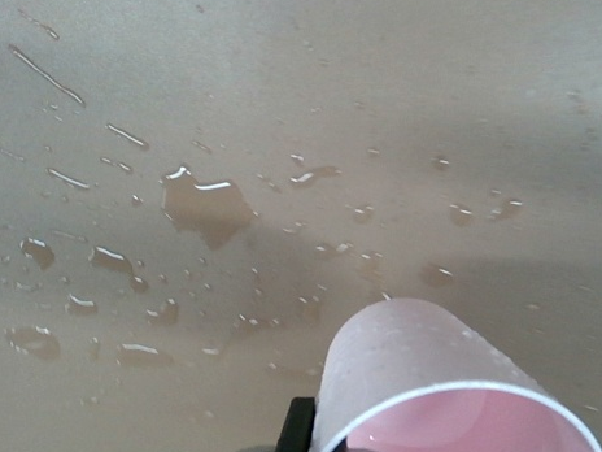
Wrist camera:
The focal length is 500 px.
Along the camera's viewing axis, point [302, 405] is 15cm out.
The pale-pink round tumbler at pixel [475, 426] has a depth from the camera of 19cm.
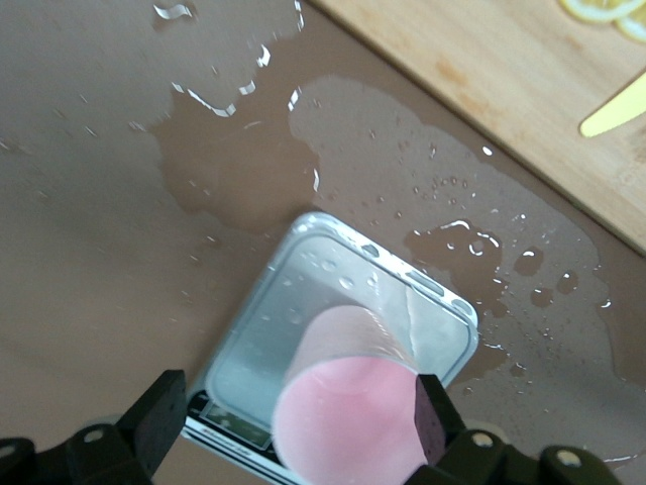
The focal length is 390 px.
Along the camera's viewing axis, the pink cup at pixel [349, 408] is 21cm out.
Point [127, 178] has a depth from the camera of 27cm.
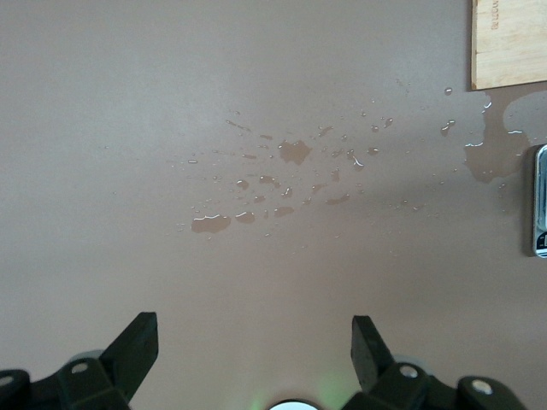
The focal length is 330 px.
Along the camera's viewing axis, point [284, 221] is 60cm out.
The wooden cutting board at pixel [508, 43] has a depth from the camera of 51cm.
